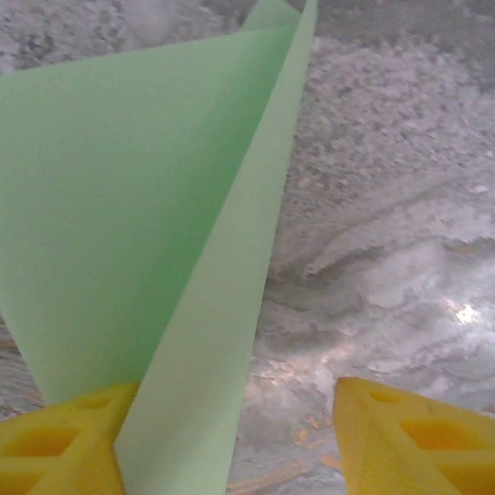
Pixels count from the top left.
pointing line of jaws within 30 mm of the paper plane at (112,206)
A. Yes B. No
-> B. No
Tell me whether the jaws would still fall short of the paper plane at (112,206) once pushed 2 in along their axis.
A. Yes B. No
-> B. No
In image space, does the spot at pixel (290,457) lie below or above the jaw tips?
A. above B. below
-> B. below
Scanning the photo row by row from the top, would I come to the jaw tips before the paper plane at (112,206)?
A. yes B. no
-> B. no
